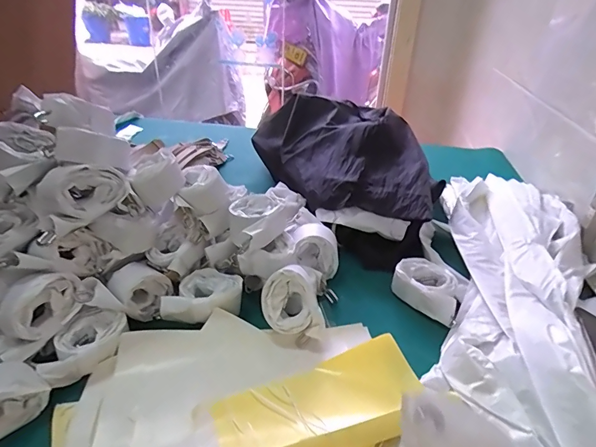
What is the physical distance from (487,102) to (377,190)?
99.0 cm

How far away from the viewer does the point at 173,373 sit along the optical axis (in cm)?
50.4

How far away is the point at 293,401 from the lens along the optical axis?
0.484 m

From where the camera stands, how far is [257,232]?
58.3cm

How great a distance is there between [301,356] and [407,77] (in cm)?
198.4

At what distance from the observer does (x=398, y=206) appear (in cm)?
74.0

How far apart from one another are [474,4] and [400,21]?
1.216 ft

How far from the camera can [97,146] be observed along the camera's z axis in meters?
0.551

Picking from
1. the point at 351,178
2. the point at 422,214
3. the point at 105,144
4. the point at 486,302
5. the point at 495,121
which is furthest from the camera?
the point at 495,121

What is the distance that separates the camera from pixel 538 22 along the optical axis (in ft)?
4.321

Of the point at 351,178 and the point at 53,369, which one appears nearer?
the point at 53,369

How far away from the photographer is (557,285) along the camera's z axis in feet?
1.875

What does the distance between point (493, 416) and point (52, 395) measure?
51.8 cm

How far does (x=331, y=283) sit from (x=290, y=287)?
4.73 inches

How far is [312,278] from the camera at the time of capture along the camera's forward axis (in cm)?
62.4

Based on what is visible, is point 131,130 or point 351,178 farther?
point 131,130

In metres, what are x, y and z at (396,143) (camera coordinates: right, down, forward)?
(0.218, -0.178, 0.874)

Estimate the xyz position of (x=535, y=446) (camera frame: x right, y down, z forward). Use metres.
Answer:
(0.250, 0.235, 0.414)

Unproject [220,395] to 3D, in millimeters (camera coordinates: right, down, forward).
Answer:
(-95, 212, 486)

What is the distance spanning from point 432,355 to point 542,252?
265 mm

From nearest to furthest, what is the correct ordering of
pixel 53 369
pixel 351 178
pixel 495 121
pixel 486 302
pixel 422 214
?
pixel 53 369, pixel 486 302, pixel 422 214, pixel 351 178, pixel 495 121

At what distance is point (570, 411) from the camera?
0.430 metres

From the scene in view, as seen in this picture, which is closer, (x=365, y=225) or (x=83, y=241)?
(x=83, y=241)
